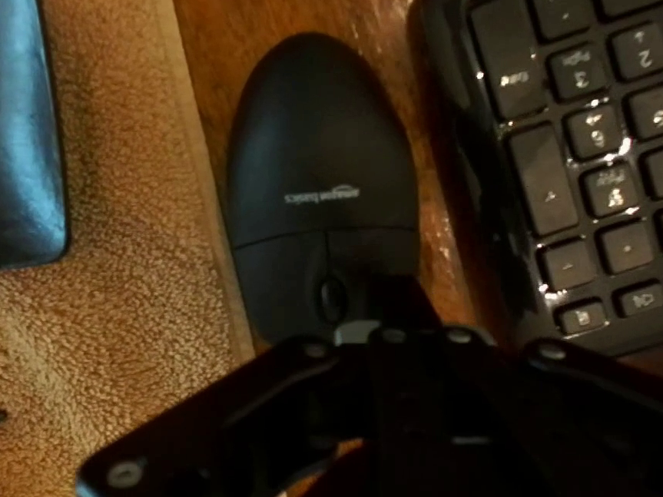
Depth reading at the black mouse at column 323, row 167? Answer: approximately 16.8 centimetres
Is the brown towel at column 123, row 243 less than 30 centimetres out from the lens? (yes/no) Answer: yes
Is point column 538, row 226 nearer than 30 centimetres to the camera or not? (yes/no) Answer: yes
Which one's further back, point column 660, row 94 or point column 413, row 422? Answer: point column 660, row 94
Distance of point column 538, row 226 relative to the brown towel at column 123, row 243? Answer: approximately 13.8 centimetres
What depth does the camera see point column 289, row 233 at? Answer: approximately 17.2 centimetres
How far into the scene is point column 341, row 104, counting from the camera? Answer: approximately 17.1 centimetres
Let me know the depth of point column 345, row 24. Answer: approximately 18.9 centimetres
